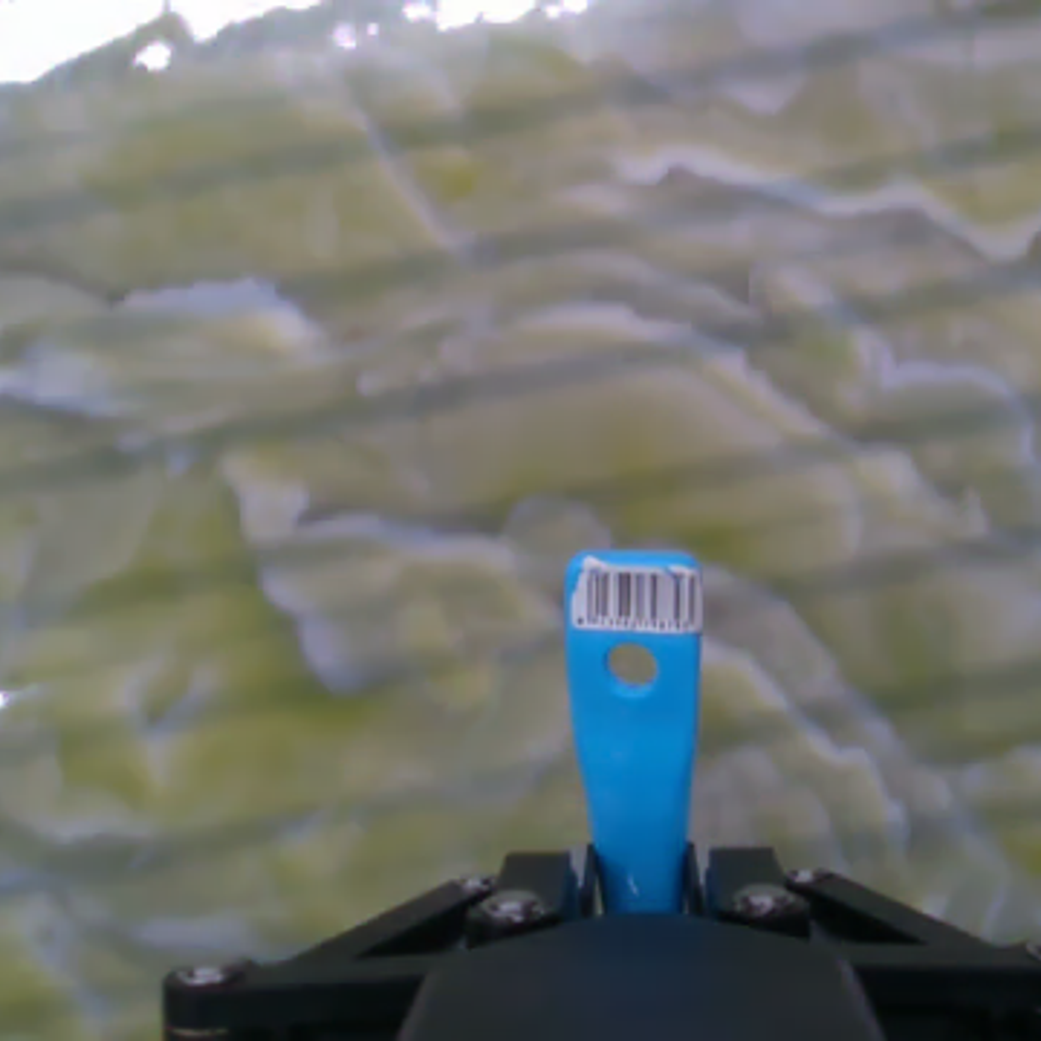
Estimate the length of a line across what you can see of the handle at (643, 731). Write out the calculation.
Physical size ≈ 1.5 cm
Endpoints: (573, 731), (698, 731)
Size in the image = 698 − 573 = 125 px
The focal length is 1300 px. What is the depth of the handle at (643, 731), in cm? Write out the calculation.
Distance from the camera = focal length × physical size / size in the image = 1300 × 1.5 / 125 = 15.6 cm
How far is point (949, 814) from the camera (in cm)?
39.5
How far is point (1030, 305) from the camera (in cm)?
39.6
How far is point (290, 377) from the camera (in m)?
0.40
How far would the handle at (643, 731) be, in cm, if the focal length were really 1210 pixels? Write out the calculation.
Distance from the camera = focal length × physical size / size in the image = 1210 × 1.5 / 125 = 14.5 cm
